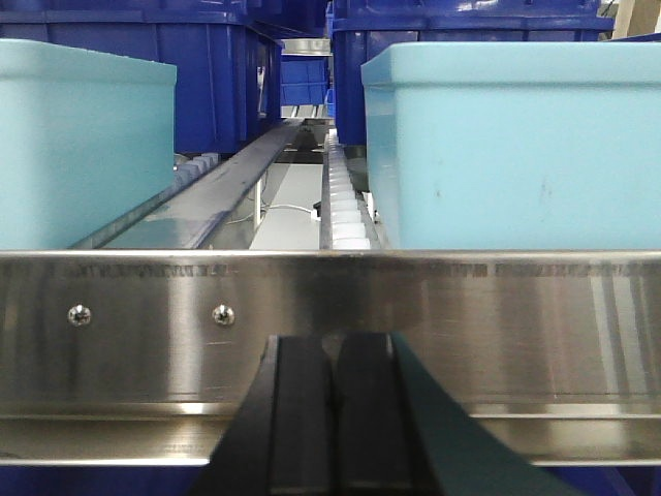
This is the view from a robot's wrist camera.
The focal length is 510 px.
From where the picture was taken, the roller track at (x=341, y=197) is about 45.5 cm away.
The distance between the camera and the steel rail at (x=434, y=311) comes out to 23.1 cm.
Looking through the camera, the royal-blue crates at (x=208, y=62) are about 62.3 cm away.
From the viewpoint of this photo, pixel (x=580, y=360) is 22.8 cm away.
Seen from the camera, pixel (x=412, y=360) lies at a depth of 10.1 cm.
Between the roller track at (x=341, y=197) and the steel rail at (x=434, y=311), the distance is 23.7 cm.
